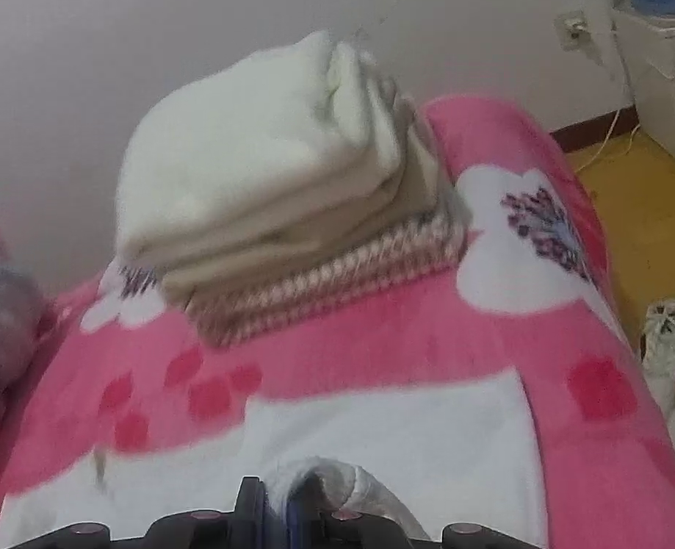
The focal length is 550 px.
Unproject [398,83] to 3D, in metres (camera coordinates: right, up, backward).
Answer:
(0.152, 0.460, -1.258)

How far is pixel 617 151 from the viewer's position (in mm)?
1254

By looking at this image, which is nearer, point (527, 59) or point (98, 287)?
point (98, 287)

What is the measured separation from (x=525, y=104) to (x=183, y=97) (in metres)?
1.05

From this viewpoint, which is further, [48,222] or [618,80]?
[48,222]

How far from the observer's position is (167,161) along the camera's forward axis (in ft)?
1.38

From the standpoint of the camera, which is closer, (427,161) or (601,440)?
(601,440)

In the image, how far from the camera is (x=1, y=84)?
3.886 ft

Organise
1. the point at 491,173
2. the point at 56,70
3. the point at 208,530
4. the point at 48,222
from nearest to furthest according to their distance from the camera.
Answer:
the point at 208,530 < the point at 491,173 < the point at 56,70 < the point at 48,222

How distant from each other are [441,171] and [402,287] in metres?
0.13

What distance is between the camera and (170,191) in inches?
15.92

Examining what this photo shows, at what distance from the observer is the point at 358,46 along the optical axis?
47.49 inches

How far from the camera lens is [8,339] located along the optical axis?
0.57 m

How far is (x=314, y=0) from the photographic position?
113.6 centimetres

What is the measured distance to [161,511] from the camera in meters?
0.35

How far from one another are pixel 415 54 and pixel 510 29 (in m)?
0.24

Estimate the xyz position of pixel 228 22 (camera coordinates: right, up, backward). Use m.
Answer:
(-0.232, 0.591, -1.159)

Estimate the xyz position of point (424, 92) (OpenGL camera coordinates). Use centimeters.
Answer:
(21.6, 44.5, -127.2)

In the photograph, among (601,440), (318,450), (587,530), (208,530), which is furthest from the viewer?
(318,450)

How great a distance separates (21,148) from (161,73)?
1.494 ft

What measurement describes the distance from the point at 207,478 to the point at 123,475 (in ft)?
0.32

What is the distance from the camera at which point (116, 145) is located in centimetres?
131.7

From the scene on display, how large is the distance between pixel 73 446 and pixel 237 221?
0.919 feet
